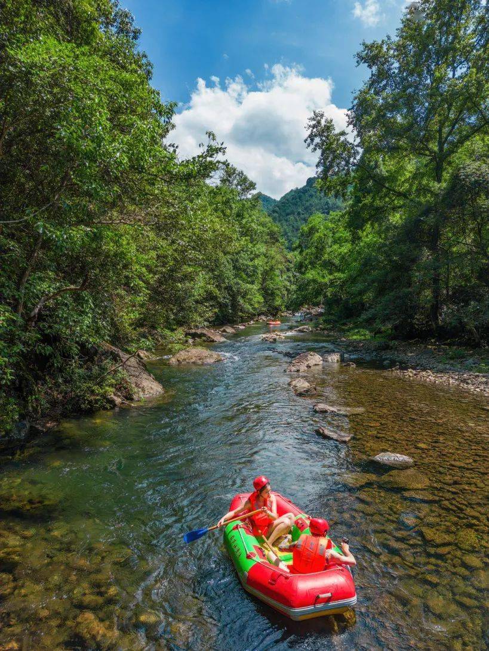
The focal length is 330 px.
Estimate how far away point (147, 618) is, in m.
3.666
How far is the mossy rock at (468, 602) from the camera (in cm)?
378.3
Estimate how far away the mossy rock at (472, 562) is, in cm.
433.6
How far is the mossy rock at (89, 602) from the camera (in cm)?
376.8
